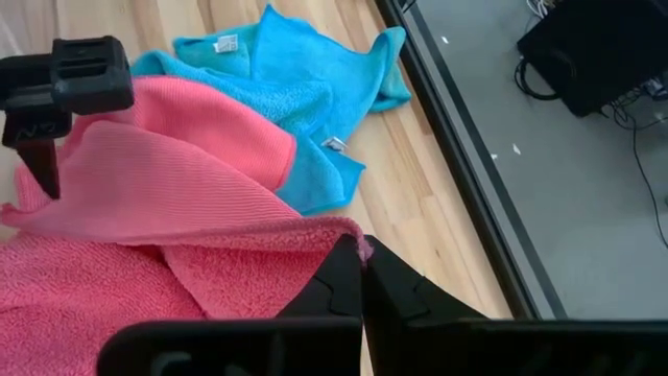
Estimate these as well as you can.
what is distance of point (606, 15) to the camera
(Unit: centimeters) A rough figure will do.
155 cm

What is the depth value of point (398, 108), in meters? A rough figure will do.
0.44 m

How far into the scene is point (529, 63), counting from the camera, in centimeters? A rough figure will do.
194 cm

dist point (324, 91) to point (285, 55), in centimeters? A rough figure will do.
8 cm

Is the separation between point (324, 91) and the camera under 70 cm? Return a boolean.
true

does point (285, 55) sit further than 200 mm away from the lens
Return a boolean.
true

